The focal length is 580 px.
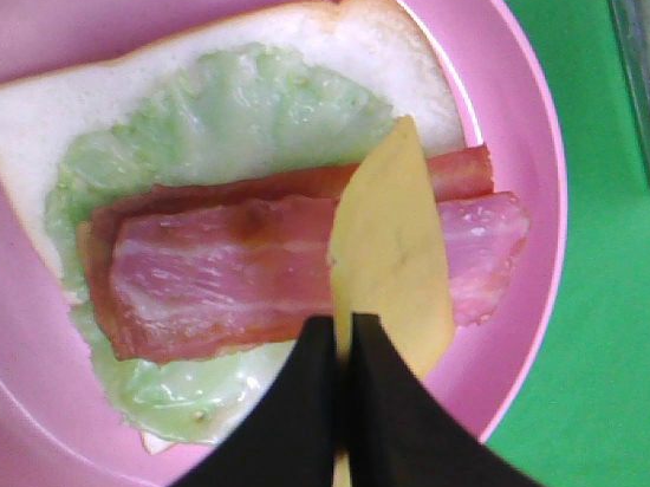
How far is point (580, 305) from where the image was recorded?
0.884 ft

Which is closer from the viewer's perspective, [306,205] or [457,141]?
[306,205]

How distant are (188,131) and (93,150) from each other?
2.4 centimetres

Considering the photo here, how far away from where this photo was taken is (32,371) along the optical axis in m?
0.172

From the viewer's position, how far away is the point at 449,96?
0.621 feet

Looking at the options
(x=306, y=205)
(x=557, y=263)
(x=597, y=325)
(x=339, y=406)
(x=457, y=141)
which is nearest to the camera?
(x=339, y=406)

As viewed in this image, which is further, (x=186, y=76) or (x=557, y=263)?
(x=557, y=263)

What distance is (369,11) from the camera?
0.173 m

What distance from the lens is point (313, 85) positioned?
16.9 cm

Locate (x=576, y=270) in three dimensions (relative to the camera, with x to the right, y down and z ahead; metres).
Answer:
(0.113, 0.012, 0.264)

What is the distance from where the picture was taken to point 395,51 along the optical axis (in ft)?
0.584

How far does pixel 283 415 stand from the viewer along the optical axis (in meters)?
0.082

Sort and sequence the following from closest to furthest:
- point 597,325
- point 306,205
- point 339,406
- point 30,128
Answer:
point 339,406
point 30,128
point 306,205
point 597,325

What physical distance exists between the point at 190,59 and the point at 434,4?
0.083m

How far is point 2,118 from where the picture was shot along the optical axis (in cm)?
14.3

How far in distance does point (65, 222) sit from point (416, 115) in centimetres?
10.7

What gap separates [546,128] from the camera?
200 millimetres

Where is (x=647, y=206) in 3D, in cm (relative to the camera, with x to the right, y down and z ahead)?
(15.1, -1.8, 27.3)

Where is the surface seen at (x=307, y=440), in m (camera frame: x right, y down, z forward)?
(-0.002, 0.025, 0.076)

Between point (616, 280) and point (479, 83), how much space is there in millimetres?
133

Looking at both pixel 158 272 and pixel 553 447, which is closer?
pixel 158 272

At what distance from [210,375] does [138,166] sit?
0.209 feet

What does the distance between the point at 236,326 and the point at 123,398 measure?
3.6 centimetres
